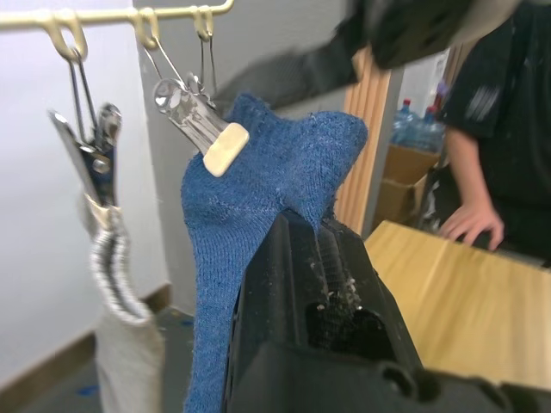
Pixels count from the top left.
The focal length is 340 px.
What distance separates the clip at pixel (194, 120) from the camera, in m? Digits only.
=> 0.125
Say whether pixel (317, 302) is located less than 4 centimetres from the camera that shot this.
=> no
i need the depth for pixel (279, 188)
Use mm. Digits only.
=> 111
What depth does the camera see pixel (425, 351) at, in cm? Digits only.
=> 32.4
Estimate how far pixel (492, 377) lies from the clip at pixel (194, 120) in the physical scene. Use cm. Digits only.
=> 32.6
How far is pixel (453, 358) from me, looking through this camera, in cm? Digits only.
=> 31.3
